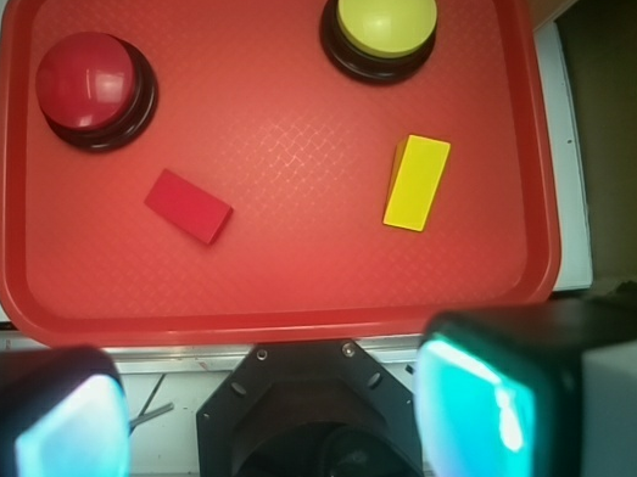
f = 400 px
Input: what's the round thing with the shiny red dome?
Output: It's a red push button on a black base.
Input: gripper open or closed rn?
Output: Open, fingers apart.
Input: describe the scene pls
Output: A camera looks down at a red tray holding two domed push buttons, one red and one yellow, and two small blocks in matching colours. The gripper's two fingers, with glowing cyan patches, show at the bottom of the frame on either side of a black mount.
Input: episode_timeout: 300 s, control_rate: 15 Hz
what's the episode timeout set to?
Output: The episode timeout is 300 s.
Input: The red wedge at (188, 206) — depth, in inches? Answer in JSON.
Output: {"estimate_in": 11.9}
